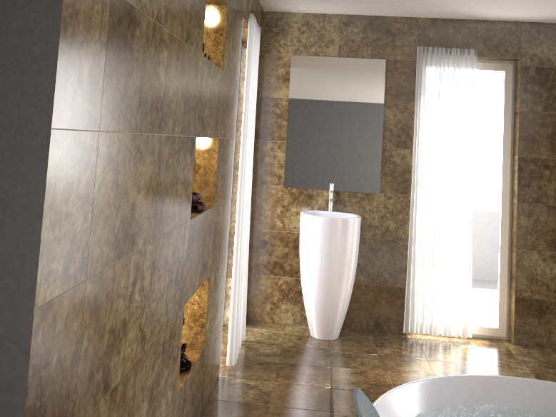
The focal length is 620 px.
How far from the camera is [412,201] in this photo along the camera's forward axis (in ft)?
16.2

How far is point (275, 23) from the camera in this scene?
4.92 m

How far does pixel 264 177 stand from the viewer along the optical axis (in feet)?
16.6

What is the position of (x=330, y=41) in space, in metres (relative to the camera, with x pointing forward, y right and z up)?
(4.90, 0.44, 1.35)

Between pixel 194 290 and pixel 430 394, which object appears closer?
pixel 194 290

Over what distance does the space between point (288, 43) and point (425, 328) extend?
2459mm

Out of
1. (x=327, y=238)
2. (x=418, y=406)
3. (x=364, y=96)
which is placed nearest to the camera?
(x=418, y=406)

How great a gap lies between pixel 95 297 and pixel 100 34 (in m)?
0.66

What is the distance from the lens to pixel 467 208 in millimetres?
4914

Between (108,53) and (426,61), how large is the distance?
3.81 metres

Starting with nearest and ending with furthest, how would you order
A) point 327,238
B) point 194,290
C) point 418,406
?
point 194,290
point 418,406
point 327,238

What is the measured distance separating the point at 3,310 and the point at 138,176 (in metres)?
0.68

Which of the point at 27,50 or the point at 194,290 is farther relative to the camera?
the point at 194,290

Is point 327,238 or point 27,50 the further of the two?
point 327,238

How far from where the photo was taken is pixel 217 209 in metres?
3.39

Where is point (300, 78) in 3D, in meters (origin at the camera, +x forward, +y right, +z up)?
(4.94, 0.19, 1.05)

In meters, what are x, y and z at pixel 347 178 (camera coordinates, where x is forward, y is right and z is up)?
(4.99, 0.55, 0.25)

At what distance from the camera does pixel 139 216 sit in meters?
1.93

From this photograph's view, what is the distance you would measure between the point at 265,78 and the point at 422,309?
2169 mm

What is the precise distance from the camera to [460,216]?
16.2 ft

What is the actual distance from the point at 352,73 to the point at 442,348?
84.8 inches

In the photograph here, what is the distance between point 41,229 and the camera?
1.26m

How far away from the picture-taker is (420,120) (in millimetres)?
4907
